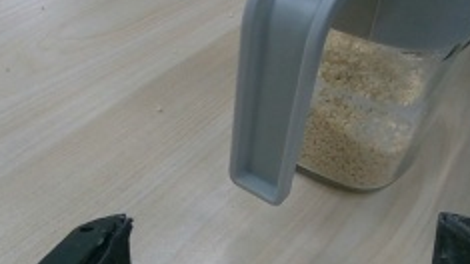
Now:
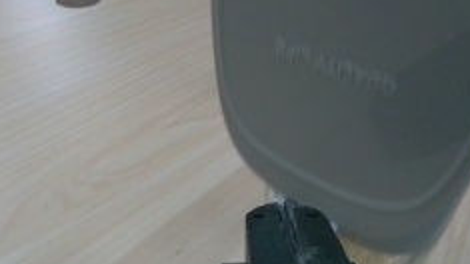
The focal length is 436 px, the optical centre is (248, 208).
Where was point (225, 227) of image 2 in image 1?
[213, 87]
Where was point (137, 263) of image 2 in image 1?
[113, 122]
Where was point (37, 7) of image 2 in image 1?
out of view
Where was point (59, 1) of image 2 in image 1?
out of view
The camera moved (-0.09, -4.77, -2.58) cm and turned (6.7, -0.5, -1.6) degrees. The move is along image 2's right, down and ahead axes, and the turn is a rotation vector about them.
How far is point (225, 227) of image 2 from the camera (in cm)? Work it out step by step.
Match in image 1: (213, 87)
Lens distortion: small
Without the rotation = (213, 87) rotated by (-6.7, 0.5, 1.6) degrees = (220, 140)
Shift in y = 140 - 227 = -87 px
Pixels from centre = 140 - 208 = -68 px
Depth = (focal length × move down - pixels from centre × move ahead) / shift = (436 × (-4.77) - (-68) × (-2.58)) / (-87) = (-2079.72 - 175.44) / (-87) = -2255.16 / (-87) = 25.9 cm
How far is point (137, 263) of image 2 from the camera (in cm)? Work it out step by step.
Match in image 1: (113, 122)
Lens distortion: small
Without the rotation = (113, 122) rotated by (-6.7, 0.5, 1.6) degrees = (121, 171)
Shift in y = 171 - 263 = -92 px
Pixels from centre = 171 - 208 = -37 px
Depth = (focal length × move down - pixels from centre × move ahead) / shift = (436 × (-4.77) - (-37) × (-2.58)) / (-92) = (-2079.72 - 95.46) / (-92) = -2175.18 / (-92) = 23.6 cm
